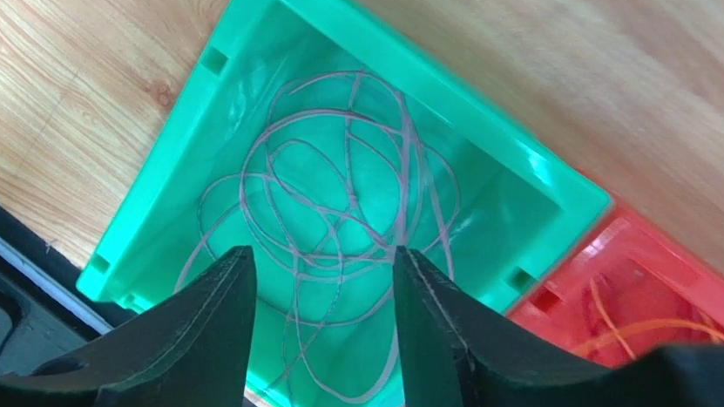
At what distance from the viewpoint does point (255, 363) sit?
25.4 cm

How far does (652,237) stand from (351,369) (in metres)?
0.141

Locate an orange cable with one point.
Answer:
[638,327]

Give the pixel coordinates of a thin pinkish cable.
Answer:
(336,190)

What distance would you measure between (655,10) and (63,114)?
26.1cm

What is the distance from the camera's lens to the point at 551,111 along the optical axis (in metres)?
0.229

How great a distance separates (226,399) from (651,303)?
0.678 feet

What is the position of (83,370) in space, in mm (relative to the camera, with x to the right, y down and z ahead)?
(-35, 21, 68)

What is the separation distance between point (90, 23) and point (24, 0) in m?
0.034

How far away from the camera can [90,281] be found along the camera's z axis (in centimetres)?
20.0

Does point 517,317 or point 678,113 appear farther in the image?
point 678,113

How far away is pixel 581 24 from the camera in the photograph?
21.6 cm

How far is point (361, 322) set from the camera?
0.915ft

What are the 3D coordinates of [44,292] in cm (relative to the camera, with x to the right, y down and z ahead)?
(-18.7, 5.2, 31.7)

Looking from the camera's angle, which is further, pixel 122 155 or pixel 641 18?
pixel 122 155

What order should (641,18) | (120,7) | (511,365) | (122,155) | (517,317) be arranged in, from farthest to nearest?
(122,155) > (120,7) > (641,18) > (517,317) > (511,365)

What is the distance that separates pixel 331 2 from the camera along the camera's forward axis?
5.88 inches

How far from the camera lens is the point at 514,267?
172 mm

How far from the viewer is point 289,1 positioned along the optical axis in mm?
150
